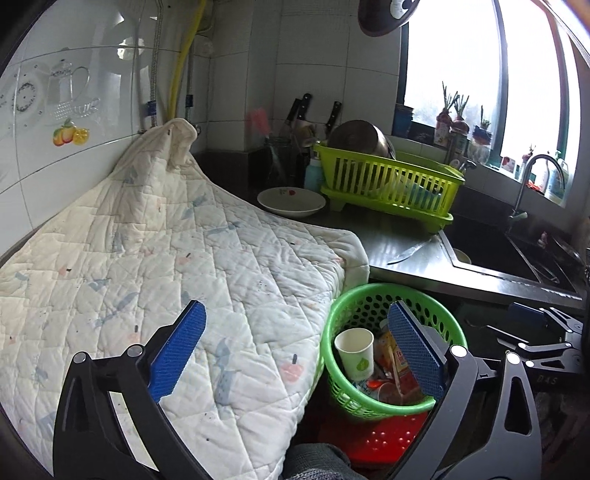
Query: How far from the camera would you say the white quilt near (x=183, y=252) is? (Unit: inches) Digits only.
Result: 15.8
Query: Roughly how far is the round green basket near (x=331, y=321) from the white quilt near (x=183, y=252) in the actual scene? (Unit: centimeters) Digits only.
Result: 29.9
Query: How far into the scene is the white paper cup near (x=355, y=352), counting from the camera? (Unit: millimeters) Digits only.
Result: 331
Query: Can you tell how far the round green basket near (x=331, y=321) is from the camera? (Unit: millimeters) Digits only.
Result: 345
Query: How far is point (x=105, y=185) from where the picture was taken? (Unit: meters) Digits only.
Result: 0.367
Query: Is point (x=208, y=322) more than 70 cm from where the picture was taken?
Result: nope
